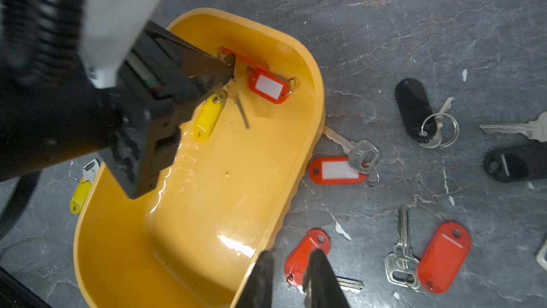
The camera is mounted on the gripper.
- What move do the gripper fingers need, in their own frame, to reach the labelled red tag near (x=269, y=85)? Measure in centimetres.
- 2.3 cm to the left, 1.3 cm up and 15.6 cm forward.
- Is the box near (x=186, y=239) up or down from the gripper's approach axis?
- Down.
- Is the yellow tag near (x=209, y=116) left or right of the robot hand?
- Left.
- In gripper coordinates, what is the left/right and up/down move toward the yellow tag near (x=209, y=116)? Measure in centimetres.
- 8.8 cm to the left and 2.1 cm down.
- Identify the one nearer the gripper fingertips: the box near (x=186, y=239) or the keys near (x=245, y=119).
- The keys.
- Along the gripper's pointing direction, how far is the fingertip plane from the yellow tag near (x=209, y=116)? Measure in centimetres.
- 16.1 cm.
